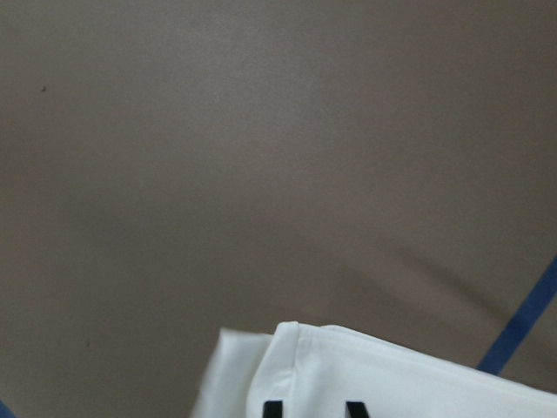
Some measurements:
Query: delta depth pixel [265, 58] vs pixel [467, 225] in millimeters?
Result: 37
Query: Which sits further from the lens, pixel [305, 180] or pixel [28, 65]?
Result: pixel [28, 65]
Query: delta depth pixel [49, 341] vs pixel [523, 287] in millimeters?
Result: 60
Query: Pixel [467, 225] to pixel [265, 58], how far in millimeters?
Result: 151
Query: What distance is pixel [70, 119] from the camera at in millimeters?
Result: 275
